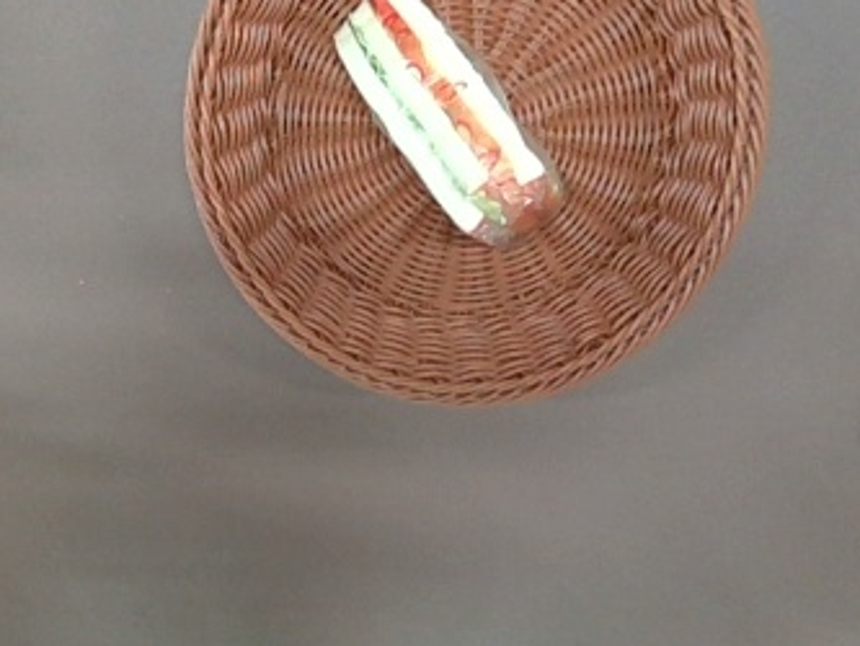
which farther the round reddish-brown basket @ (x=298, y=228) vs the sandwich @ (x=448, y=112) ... the round reddish-brown basket
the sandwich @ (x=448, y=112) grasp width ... 2.0 inches
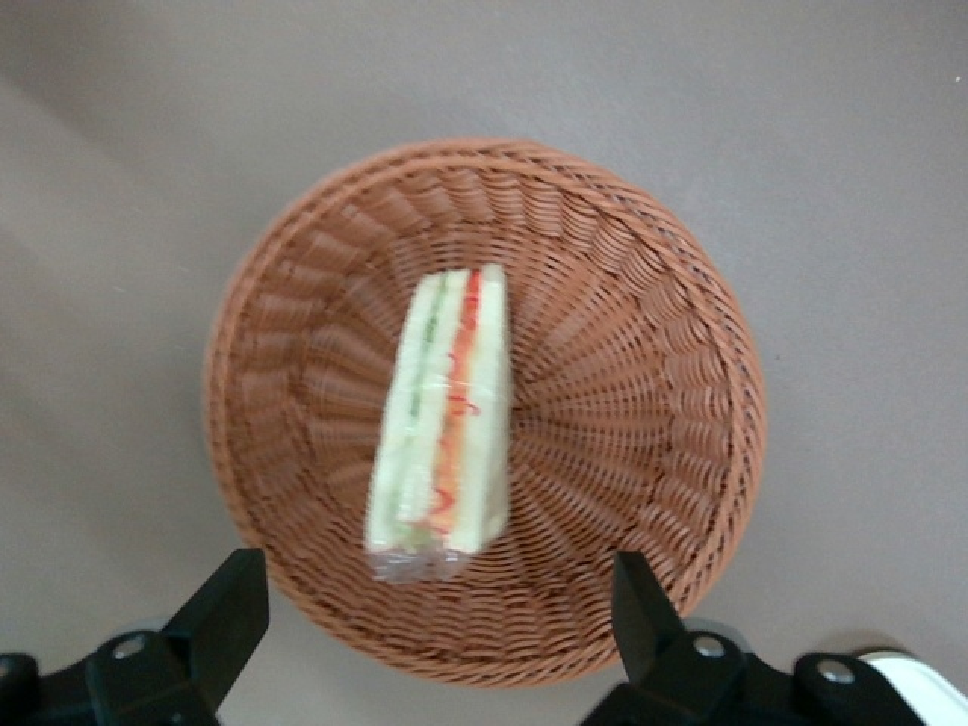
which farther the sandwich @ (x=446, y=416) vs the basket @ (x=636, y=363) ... the basket
